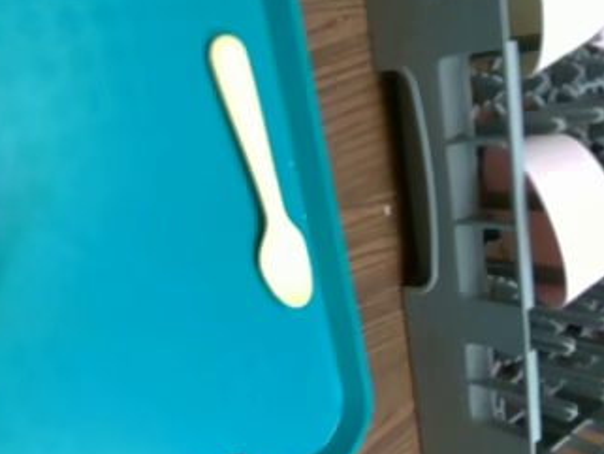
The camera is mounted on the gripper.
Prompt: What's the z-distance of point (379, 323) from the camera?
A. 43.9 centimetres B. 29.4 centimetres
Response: A

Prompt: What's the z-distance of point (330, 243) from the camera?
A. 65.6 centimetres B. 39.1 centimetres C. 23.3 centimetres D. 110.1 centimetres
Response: B

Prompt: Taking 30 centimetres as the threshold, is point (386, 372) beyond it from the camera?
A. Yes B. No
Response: A

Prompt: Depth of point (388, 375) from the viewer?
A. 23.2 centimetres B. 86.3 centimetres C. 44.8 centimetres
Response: C

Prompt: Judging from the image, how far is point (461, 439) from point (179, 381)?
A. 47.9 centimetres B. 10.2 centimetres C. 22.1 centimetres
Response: C

